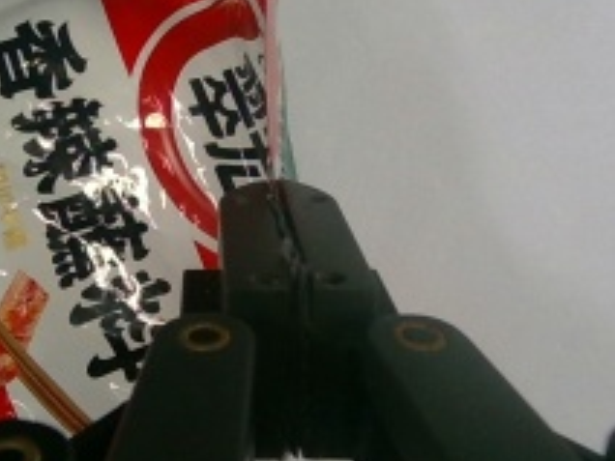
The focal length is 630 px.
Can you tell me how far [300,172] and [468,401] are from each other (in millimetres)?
123

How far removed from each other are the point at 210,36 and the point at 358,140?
0.054 meters

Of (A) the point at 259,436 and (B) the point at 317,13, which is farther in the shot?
(B) the point at 317,13

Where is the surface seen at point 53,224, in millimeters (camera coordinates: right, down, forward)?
(-69, -1, 165)

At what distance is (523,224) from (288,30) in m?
0.088

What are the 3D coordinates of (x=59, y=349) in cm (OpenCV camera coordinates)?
(-6.3, 3.1, 15.6)

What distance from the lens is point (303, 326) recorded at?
8.3 centimetres

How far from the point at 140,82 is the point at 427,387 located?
0.142m

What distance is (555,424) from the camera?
17.0 centimetres

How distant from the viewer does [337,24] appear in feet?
0.630

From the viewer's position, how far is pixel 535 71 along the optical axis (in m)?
0.190

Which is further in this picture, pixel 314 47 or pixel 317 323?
pixel 314 47

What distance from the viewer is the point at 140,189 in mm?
172

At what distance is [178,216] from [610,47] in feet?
0.436

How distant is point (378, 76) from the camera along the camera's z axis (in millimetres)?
188

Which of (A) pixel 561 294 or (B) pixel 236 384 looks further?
(A) pixel 561 294

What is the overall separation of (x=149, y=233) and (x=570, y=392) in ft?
0.380

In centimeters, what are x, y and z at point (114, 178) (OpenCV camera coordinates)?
(-5.5, -1.5, 17.2)

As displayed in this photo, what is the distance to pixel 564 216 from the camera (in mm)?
181

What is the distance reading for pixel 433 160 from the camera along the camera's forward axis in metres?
0.183

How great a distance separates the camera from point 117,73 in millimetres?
181
